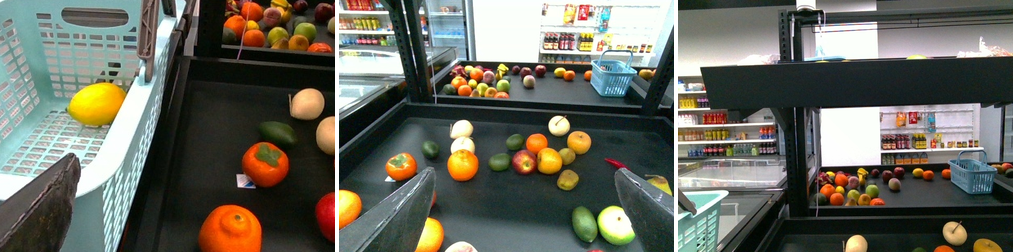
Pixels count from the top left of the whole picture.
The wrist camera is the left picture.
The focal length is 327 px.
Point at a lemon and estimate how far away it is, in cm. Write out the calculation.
Position in the image: (96, 102)
Edges: (85, 124), (106, 82)
Apparent span = sqrt((106 - 85)**2 + (124 - 82)**2) = 47 px
Physical span ~ 7.2 cm
Distance = focal length * physical span / apparent span = 327 * 7.2 / 47 = 50.1 cm
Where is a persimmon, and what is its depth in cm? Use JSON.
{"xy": [264, 163], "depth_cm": 60.9}
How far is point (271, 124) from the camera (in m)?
0.73
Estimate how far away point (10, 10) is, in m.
0.48
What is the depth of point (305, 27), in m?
1.25
